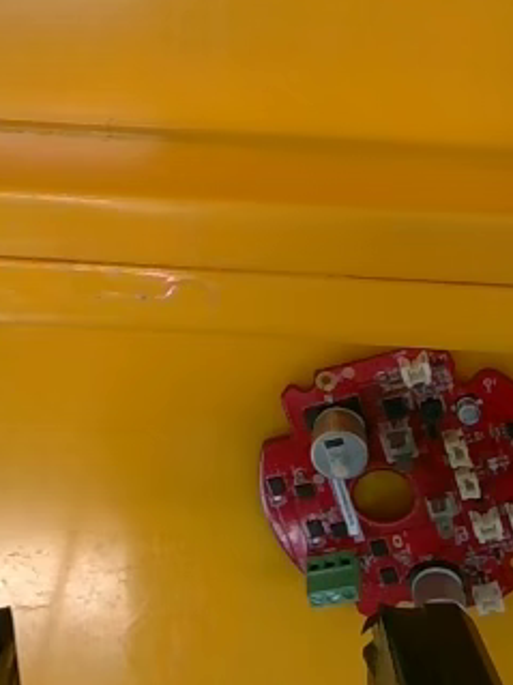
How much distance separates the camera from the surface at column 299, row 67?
Roughly 0.226 meters.
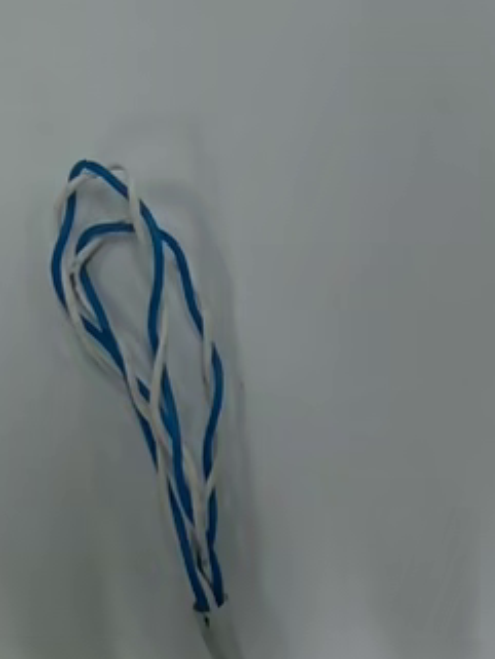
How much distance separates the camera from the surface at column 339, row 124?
Roughly 0.105 meters.
